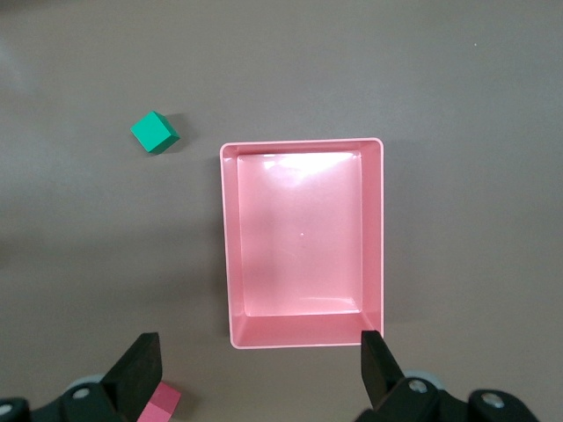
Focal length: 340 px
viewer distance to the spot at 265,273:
62 centimetres
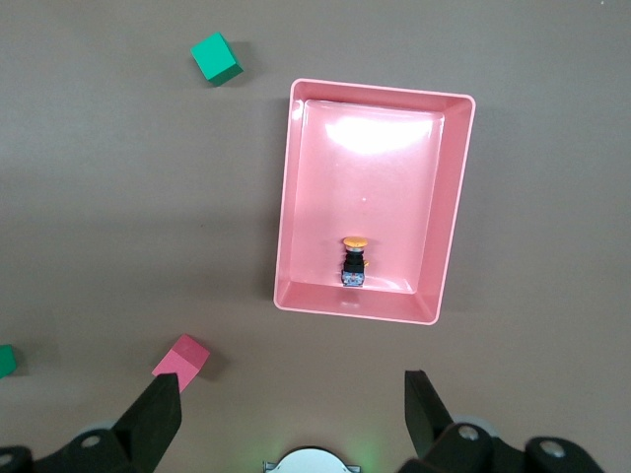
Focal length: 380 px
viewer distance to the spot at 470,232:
62 centimetres
